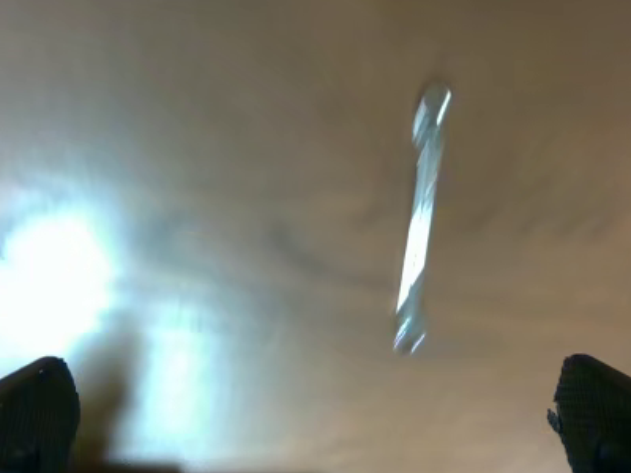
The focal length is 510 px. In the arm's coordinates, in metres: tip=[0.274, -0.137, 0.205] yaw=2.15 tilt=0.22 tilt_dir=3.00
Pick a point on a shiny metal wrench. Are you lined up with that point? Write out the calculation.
Shiny metal wrench: pixel (428, 125)
Going straight down, the gripper lands at: (254, 173)
Gap right in the picture ~ 0.104 m
Gap up in the picture ~ 0.028 m
Picture right, in the arm's axes = (cos(yaw), sin(yaw)) = (cos(2.15), sin(2.15)) = (-0.547, 0.837)
Picture up, in the arm's axes = (-sin(yaw), cos(yaw)) = (-0.837, -0.547)
Move = gap right * picture right + gap up * picture up = 0.104 * (-0.547, 0.837) + 0.028 * (-0.837, -0.547) = (-0.080, 0.072) m
Target = tip + move = (0.274, -0.137) + (-0.080, 0.072) = (0.194, -0.065) m
Length of the move = sqrt((-0.080)**2 + 0.072**2) = 0.108 m
Lined up (within 0.02 m)? 0.108 >= 0.02, so no
